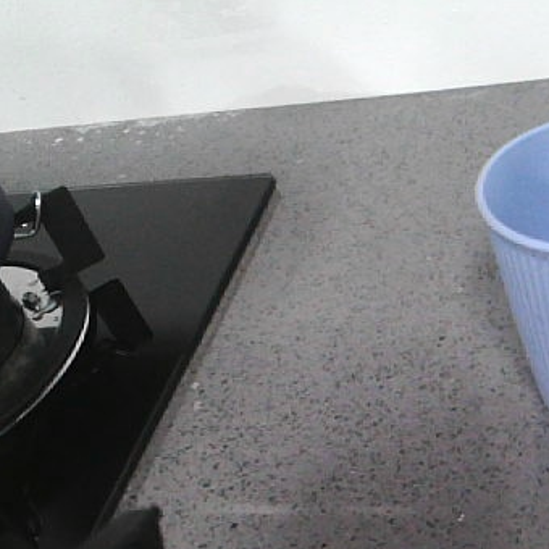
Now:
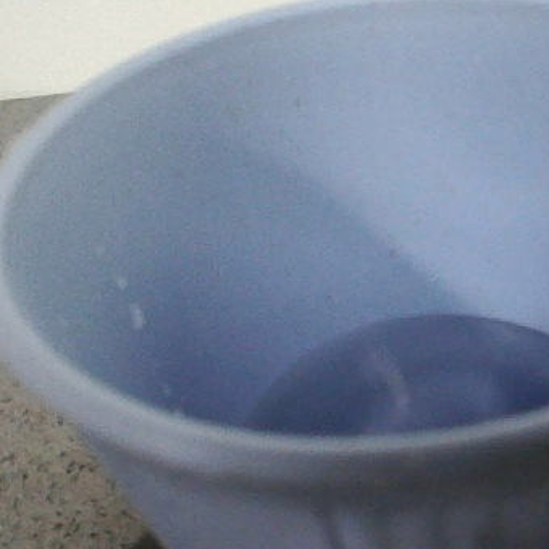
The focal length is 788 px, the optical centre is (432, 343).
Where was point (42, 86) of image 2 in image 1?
[375, 86]
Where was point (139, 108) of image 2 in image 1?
[537, 148]
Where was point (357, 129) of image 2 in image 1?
out of view
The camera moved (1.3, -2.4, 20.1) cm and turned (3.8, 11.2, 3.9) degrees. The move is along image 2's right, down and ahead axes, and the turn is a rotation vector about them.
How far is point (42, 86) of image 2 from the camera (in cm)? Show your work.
In image 1: (375, 86)
Lens distortion: small
Without the rotation = (375, 86) rotated by (-3.8, -11.2, -3.9) degrees = (202, 145)
Parallax in x = 202 - 42 = 160 px
Pixels from centre = 202 - 432 = -230 px
Depth = (focal length · move right - pixels from centre · move ahead) / parallax = (788 · 1.3 - (-230) · 20.1) / 160 = (1024.4 - (-4623)) / 160 = 5647.4 / 160 = 35.3 cm
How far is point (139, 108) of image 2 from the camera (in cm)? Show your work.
In image 1: (537, 148)
Lens distortion: small
Without the rotation = (537, 148) rotated by (-3.8, -11.2, -3.9) degrees = (370, 202)
Parallax in x = 370 - 139 = 231 px
Pixels from centre = 370 - 432 = -62 px
Depth = (focal length · move right - pixels from centre · move ahead) / parallax = (788 · 1.3 - (-62) · 20.1) / 231 = (1024.4 - (-1246.2)) / 231 = 2270.6 / 231 = 9.8 cm
